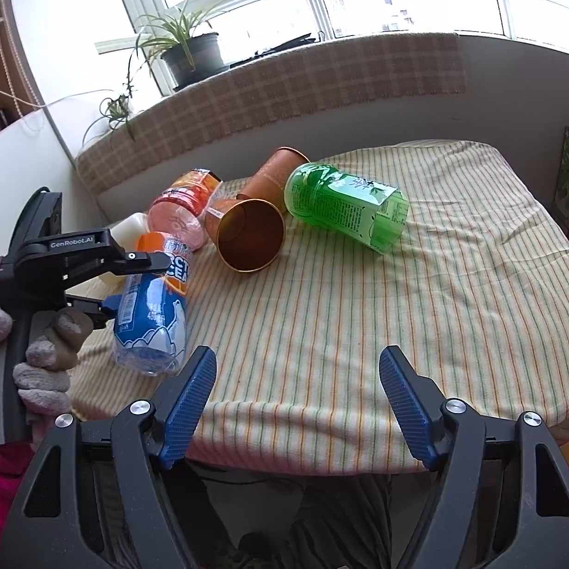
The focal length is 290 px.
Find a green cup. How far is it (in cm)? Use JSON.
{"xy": [345, 204], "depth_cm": 24.2}
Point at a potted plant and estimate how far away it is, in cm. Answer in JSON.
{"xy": [188, 51], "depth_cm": 46.4}
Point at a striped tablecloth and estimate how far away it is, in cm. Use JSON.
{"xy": [396, 315], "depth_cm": 20.8}
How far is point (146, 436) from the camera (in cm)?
6.5
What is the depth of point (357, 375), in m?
0.182
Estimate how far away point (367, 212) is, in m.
0.226
